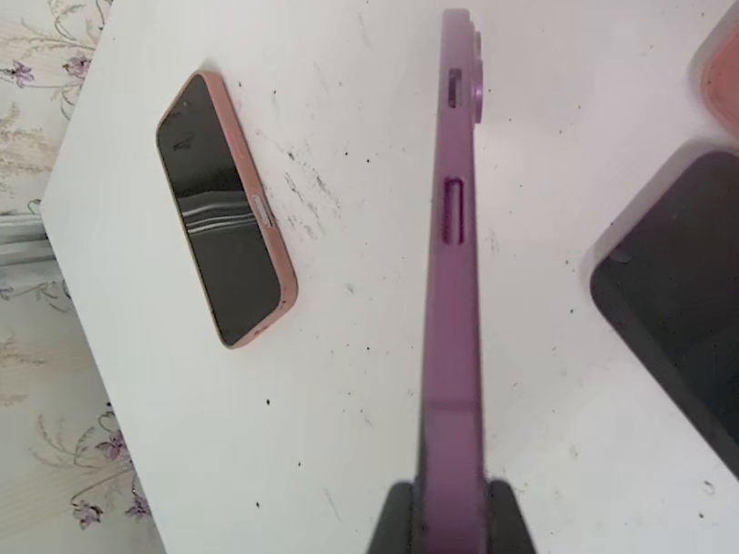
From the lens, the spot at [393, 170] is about 28.8 centimeters away.
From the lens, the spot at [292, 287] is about 35.0 centimeters away.
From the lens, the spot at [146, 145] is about 45.5 centimeters away.
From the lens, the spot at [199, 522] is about 45.6 centimeters away.
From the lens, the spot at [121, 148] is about 48.3 centimeters away.
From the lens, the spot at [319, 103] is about 32.0 centimeters away.
